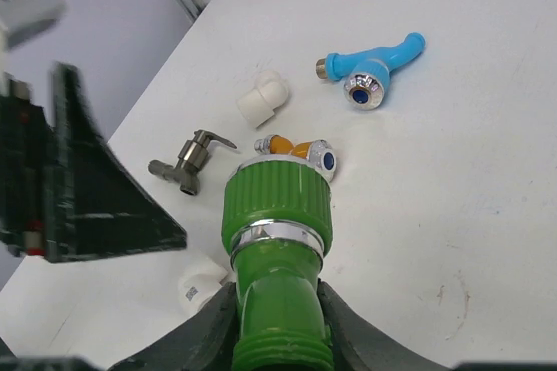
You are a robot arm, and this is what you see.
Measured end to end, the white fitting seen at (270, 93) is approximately 6 centimetres.
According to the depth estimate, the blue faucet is 35 centimetres from the camera.
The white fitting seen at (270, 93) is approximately 3 centimetres in width.
